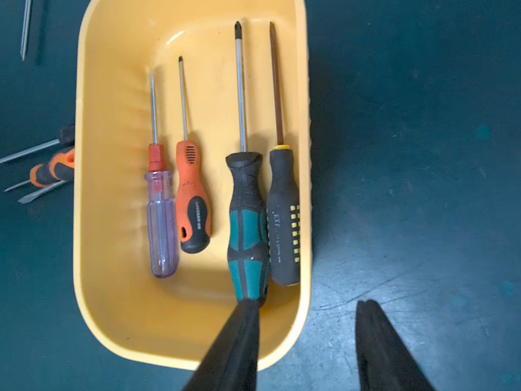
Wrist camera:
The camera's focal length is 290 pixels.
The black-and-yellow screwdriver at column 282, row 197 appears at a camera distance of 0.214 metres.
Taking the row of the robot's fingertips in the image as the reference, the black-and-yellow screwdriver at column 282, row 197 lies above it.
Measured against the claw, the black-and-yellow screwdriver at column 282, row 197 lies left.
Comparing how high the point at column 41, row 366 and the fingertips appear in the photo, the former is lower.
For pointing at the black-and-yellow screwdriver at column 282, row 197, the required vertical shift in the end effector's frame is down.
